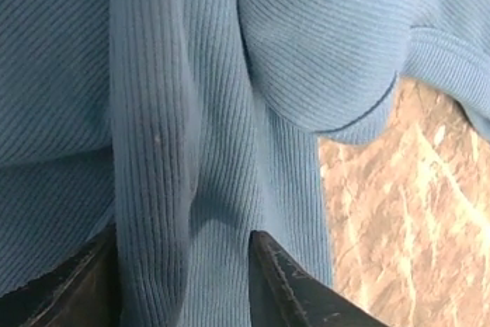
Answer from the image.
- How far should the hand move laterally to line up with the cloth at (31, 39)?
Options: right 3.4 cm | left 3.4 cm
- left 3.4 cm
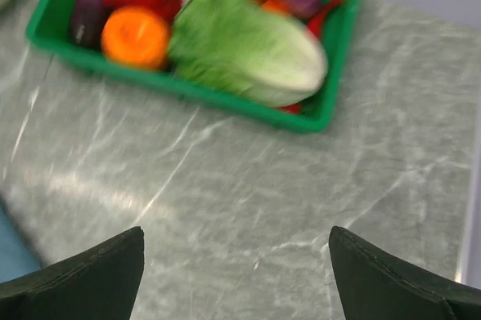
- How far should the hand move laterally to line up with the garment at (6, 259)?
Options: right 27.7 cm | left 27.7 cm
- left 27.7 cm
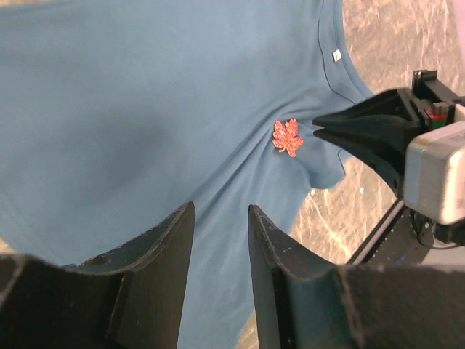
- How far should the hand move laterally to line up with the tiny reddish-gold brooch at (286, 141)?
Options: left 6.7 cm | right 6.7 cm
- right 6.7 cm
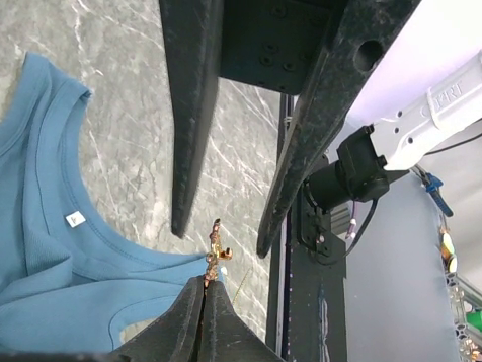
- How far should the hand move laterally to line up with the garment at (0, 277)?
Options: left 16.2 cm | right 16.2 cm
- left 16.2 cm
